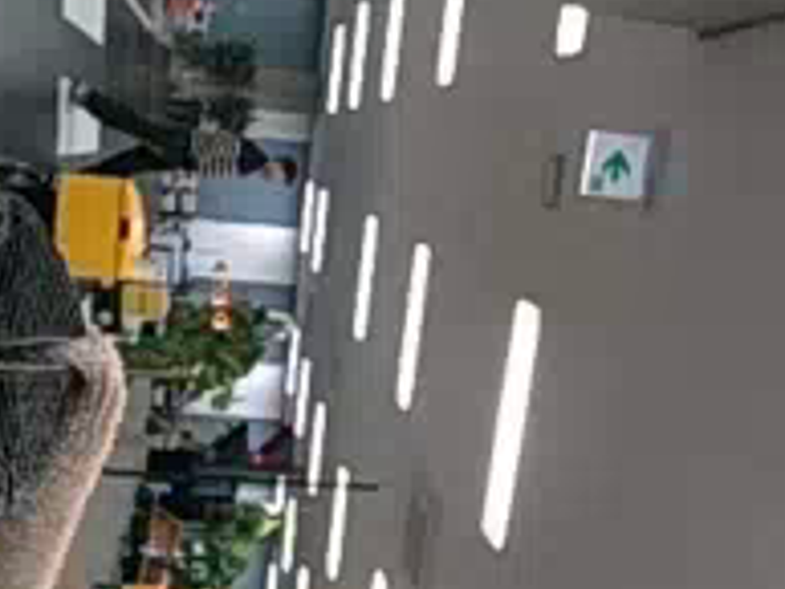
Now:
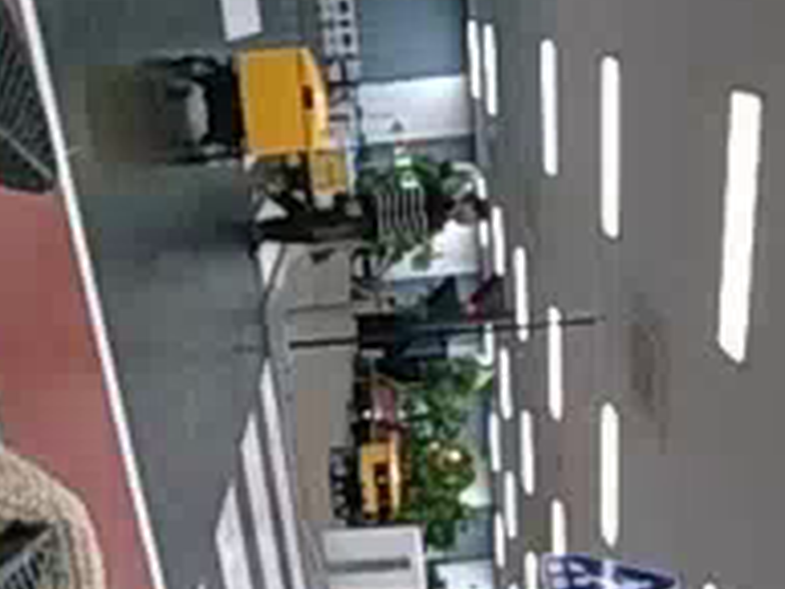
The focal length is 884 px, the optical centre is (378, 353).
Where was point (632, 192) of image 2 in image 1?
[426, 372]
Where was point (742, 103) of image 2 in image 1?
[525, 312]
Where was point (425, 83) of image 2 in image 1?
[257, 229]
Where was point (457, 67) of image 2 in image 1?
[290, 220]
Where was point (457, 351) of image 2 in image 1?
[246, 496]
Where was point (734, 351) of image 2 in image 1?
[494, 540]
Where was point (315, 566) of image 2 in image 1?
out of view
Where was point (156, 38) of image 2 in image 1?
out of view
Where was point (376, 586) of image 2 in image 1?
out of view
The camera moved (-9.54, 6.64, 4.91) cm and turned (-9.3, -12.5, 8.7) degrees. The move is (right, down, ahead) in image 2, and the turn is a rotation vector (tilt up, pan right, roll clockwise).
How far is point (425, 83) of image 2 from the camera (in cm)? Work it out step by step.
Same point in image 1: (257, 229)
Lens distortion: small
With the camera's turn undone = (257, 229) rotated by (9.3, 12.5, -8.7) degrees = (421, 85)
Parallax in x = 421 - 425 = -4 px, too small to triangulate
Estimated depth ≈ 1361.6 cm
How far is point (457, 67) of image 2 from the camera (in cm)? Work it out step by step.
Same point in image 1: (290, 220)
Lens distortion: small
With the camera's turn undone = (290, 220) rotated by (9.3, 12.5, -8.7) degrees = (452, 69)
Parallax in x = 452 - 457 = -5 px, too small to triangulate
Estimated depth ≈ 1364.0 cm
